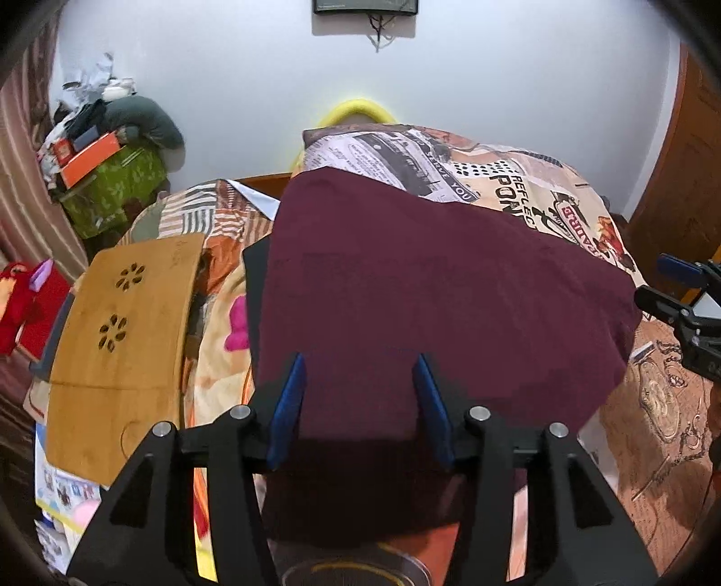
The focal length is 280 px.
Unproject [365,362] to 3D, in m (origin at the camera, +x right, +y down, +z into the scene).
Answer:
(0.002, 0.035, 0.134)

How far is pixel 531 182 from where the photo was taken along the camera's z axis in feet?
1.47

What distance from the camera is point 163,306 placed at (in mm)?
385

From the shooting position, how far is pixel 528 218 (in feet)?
1.34

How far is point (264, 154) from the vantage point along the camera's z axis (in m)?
1.15

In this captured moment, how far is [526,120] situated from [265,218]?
1.32 m

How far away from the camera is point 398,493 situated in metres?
0.09

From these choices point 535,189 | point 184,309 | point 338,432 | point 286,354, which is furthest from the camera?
point 535,189

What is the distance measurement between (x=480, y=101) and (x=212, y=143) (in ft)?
4.22

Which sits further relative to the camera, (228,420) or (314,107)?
(314,107)

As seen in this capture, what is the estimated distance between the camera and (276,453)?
0.213 ft

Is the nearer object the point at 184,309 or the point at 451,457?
the point at 451,457

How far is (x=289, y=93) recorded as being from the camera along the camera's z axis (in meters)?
0.94

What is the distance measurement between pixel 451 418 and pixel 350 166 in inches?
15.40

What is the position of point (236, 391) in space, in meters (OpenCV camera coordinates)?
(-0.138, 0.110, 0.268)

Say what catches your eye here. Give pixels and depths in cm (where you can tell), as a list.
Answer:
- brown door (685, 157)
- maroon garment (428, 293): 16.5 cm
- newspaper-print sheet (517, 180): 43.7 cm
- red bag (27, 307)
- cluttered green-covered stand (112, 180)
- wooden lap tray (121, 325)

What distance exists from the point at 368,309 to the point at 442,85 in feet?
4.09

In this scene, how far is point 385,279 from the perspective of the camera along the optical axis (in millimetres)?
170
